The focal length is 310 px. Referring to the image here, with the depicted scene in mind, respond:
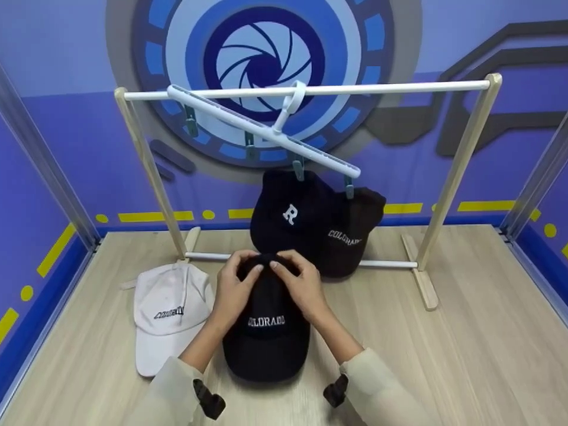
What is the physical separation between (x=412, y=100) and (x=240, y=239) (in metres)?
0.545

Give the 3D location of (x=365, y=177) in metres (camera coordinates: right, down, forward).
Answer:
(0.208, -0.092, 0.818)

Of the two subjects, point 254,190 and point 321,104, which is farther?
point 254,190

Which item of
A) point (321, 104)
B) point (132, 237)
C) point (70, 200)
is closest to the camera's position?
point (321, 104)

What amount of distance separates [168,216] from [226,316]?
0.303m

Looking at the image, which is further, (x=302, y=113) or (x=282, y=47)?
(x=302, y=113)

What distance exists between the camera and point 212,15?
551mm

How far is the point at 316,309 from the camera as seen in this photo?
0.532 m

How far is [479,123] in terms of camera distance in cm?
52.2

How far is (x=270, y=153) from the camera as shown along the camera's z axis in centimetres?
76.8

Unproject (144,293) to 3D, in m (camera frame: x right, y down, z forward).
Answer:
(-0.325, 0.186, 0.713)

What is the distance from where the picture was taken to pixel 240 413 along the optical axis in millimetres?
565

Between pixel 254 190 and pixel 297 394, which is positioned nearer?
pixel 297 394

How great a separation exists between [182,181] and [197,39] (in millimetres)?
353

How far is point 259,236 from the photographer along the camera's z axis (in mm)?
723

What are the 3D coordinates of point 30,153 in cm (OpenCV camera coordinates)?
(-59.8, -14.1, 69.9)

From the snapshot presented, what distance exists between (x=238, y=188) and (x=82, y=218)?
46.2 centimetres

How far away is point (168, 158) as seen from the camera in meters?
0.757

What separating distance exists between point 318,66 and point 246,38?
152mm

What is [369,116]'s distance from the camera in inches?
27.93

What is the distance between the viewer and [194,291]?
0.692 metres

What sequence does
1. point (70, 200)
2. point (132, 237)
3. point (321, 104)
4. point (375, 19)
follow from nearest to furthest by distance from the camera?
point (375, 19) → point (321, 104) → point (70, 200) → point (132, 237)

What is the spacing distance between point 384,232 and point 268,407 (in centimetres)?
53.2
